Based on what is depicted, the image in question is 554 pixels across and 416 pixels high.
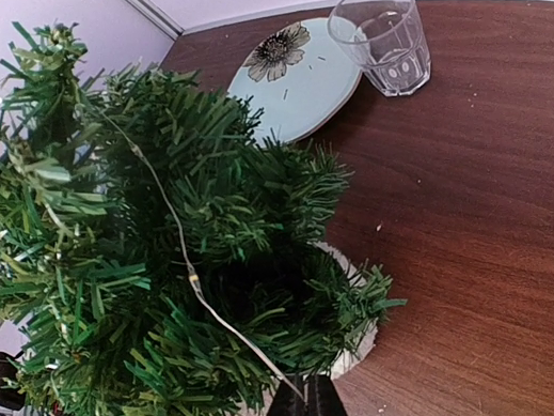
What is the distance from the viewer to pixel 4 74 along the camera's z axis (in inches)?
20.80

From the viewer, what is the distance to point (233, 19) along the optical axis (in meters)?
0.608

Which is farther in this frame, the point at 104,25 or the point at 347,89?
the point at 104,25

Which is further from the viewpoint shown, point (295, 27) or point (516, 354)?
point (295, 27)

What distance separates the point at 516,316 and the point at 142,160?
25.1 centimetres

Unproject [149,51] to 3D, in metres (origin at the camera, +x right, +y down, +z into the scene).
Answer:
(-0.295, -0.353, 0.744)

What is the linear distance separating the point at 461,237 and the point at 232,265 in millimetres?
202

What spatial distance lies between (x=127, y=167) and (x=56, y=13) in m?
0.717

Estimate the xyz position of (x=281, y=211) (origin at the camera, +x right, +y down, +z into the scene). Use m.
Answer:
(0.002, 0.001, 0.135)

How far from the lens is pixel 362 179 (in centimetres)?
32.8

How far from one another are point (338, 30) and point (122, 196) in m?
0.277

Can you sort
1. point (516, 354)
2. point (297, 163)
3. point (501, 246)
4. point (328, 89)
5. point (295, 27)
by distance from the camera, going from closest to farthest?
point (297, 163), point (516, 354), point (501, 246), point (328, 89), point (295, 27)

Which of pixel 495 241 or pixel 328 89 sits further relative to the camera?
pixel 328 89

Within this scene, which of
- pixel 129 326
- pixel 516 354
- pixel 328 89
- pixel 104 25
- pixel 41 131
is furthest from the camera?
pixel 104 25

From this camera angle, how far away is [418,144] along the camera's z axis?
305 mm

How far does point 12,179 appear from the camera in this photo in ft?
0.255

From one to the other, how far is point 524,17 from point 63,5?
784mm

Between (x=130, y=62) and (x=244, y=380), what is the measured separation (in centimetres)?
78.9

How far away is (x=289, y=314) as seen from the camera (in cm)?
11.9

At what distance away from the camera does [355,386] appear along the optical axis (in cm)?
26.0

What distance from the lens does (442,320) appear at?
24.2 centimetres

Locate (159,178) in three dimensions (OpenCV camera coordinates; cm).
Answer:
(-3.9, -1.0, 11.5)

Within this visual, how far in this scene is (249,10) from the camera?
0.592 meters
